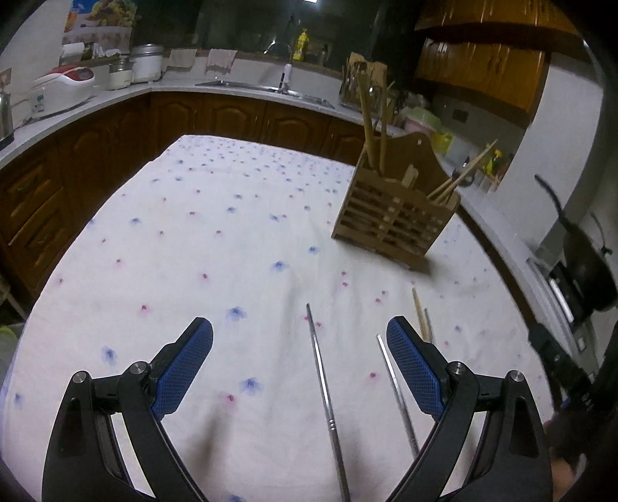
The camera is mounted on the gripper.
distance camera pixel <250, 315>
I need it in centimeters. 22.0 centimeters
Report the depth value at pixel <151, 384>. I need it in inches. 2.4 inches
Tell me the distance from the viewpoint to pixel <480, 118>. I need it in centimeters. 100.2 centimeters
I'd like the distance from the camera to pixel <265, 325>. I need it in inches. 8.5 inches
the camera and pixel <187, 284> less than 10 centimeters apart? no
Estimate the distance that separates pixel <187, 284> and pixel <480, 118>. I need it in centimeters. 175.8 centimeters
